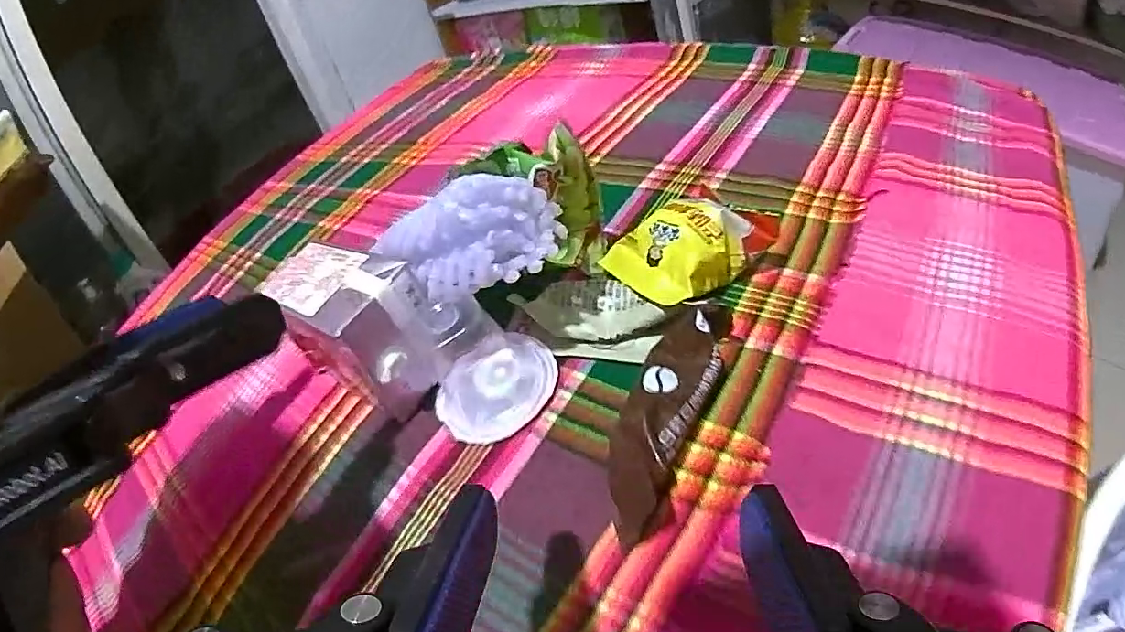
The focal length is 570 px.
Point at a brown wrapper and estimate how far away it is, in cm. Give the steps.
Location: (670, 420)
Opposite edges: (616, 529), (707, 304)
Span in pixels = √((707 - 616)² + (529 - 304)²) = 243 px
Actual span ≈ 7.5 cm
Depth = focal length · actual span / span in pixels = 570 · 7.5 / 243 = 17.6 cm
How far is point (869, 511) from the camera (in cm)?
14.2
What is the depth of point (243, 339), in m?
0.13
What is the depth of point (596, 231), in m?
0.22
